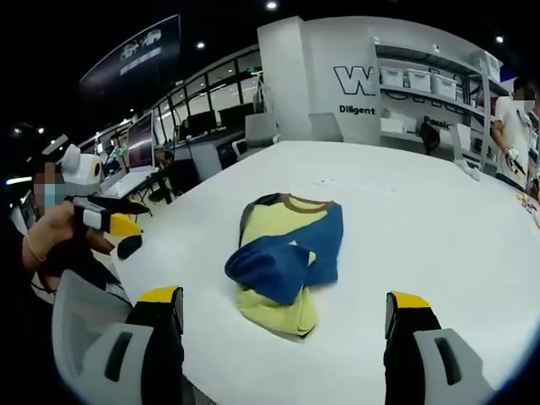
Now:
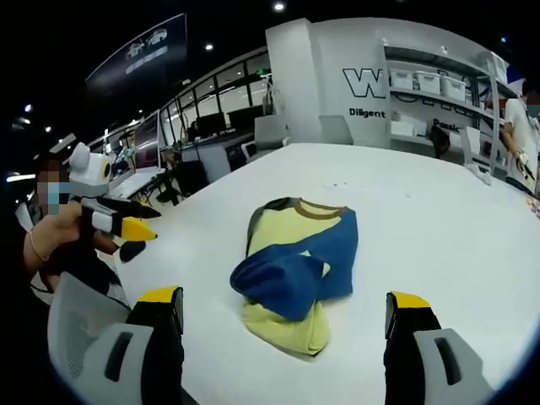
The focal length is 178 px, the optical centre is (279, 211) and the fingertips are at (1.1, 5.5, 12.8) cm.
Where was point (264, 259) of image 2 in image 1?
[256, 249]
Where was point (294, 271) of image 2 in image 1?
[283, 260]
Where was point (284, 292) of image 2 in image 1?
[274, 279]
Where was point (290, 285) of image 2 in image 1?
[280, 273]
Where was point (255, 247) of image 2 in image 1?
[247, 239]
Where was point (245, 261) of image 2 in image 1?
[238, 252]
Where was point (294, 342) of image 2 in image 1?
[284, 324]
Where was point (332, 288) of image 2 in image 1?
[319, 275]
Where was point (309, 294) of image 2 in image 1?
[297, 281]
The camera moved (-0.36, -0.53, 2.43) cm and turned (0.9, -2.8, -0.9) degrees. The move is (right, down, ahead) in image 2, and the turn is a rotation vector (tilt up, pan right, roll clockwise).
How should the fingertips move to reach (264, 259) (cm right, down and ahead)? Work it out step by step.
In image 1: (256, 249)
Lens distortion: small
Without the rotation = (256, 249) rotated by (-0.9, 2.8, 0.9) degrees = (264, 251)
Parallax in y = 251 - 259 = -8 px, too small to triangulate
Depth by eye ≈ 24.4 cm
Right of the camera ≈ -2.2 cm
Down from the camera ≈ 6.8 cm
From the fingertips = (right, down, depth) - fingertips = (-2.2, 6.8, 24.4) - (1.1, 5.5, 12.8) = (-3.3, 1.3, 11.6) cm
Is that point where the fingertips would close? no
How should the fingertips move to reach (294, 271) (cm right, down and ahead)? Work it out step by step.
In image 1: (283, 260)
Lens distortion: small
Without the rotation = (283, 260) rotated by (-0.9, 2.8, 0.9) degrees = (291, 263)
Parallax in y = 263 - 271 = -8 px, too small to triangulate
Depth by eye ≈ 21.1 cm
Right of the camera ≈ 1.7 cm
Down from the camera ≈ 7.4 cm
From the fingertips = (right, down, depth) - fingertips = (1.7, 7.4, 21.1) - (1.1, 5.5, 12.8) = (0.6, 1.9, 8.3) cm
Is that point where the fingertips would close? no
